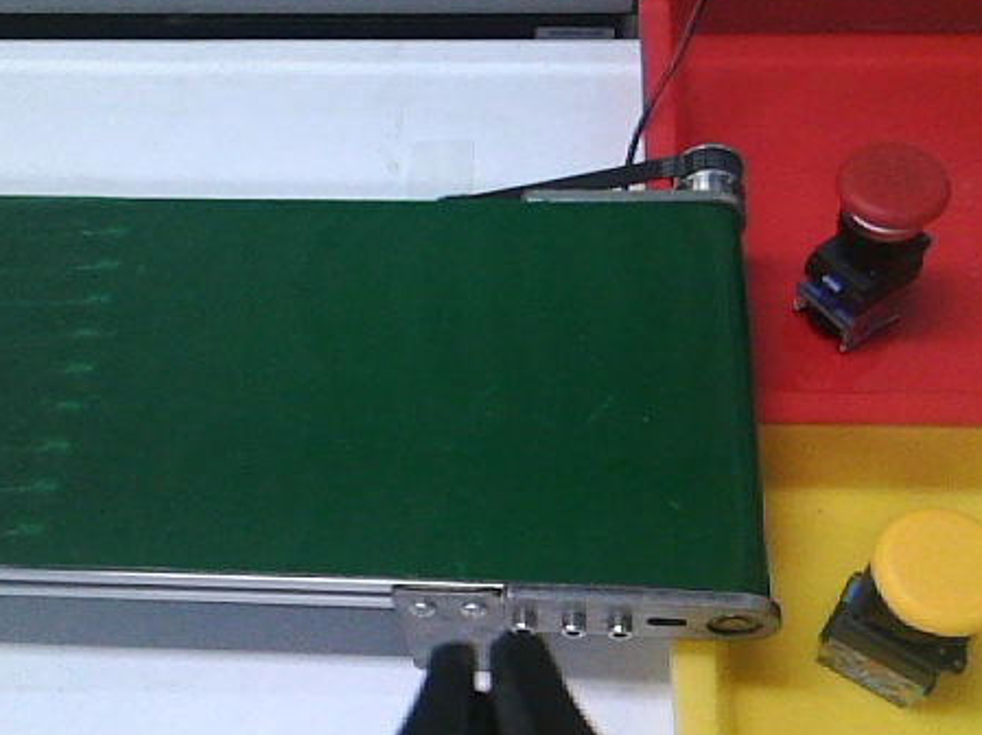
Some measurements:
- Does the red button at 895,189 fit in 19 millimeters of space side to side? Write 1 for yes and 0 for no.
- 0
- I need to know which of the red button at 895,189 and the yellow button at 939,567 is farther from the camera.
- the red button
